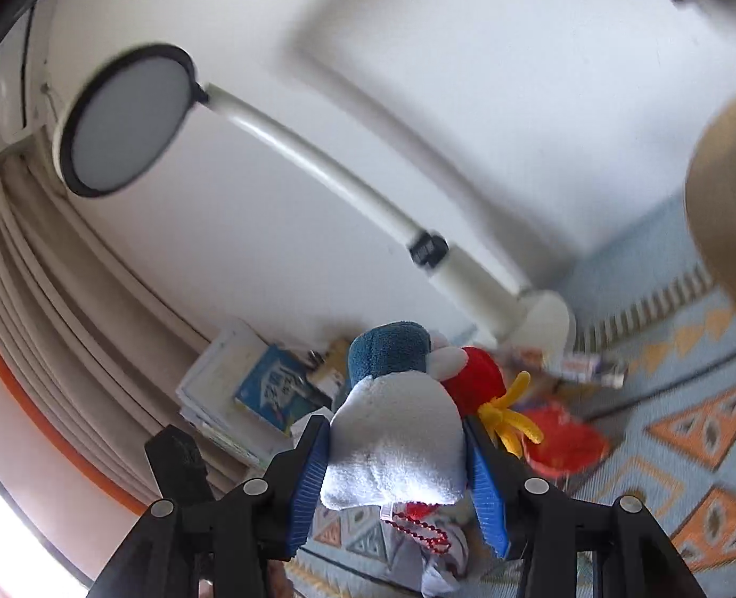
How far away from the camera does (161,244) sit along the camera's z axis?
68.4 cm

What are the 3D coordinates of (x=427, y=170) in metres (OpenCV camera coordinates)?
(0.065, -0.145, 0.345)

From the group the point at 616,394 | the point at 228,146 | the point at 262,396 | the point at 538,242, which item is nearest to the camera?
the point at 616,394

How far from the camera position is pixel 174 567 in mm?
41

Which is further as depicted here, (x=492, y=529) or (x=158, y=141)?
(x=158, y=141)

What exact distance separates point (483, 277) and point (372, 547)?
0.308m

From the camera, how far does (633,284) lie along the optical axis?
0.219 metres

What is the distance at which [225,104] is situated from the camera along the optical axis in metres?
0.275

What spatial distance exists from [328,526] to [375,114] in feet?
1.738

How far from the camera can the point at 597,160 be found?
23.9cm

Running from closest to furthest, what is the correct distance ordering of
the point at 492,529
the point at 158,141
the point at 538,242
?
the point at 492,529
the point at 158,141
the point at 538,242

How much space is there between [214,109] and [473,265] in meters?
0.320

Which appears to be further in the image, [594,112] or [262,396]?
[262,396]

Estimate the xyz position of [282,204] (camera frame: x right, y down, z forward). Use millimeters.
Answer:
(-126, -141, 459)

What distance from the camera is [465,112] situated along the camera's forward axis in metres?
0.279

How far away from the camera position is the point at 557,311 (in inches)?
10.80

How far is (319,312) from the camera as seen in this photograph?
0.587 metres

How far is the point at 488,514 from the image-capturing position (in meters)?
0.068

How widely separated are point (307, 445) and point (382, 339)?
5.0cm

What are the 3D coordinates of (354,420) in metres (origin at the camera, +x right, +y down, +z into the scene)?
(-0.005, 0.040, 0.103)

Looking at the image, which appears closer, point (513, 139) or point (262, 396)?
point (513, 139)

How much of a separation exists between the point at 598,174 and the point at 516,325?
181mm

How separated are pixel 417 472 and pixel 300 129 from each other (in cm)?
40.6
